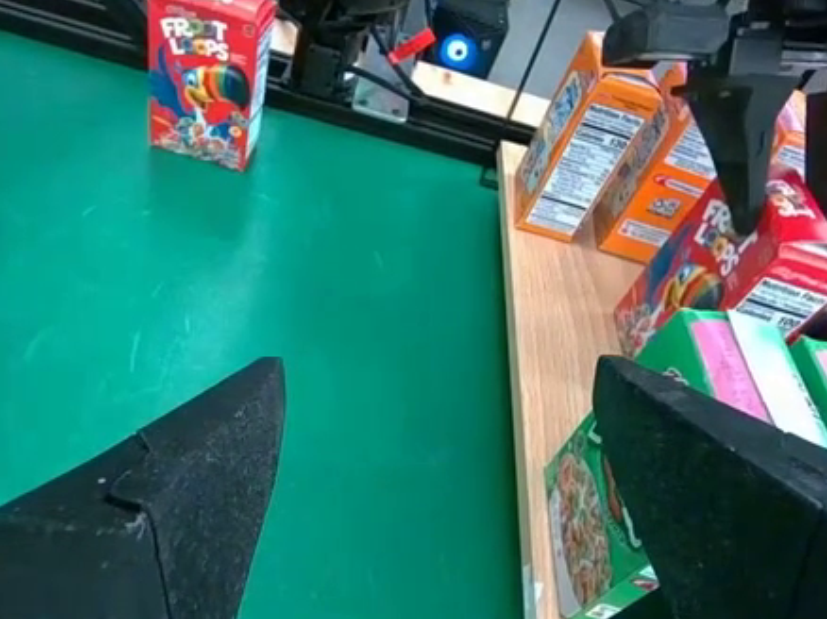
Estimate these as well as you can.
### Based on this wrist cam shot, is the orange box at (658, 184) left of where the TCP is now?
no

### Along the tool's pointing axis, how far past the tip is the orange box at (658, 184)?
297 mm

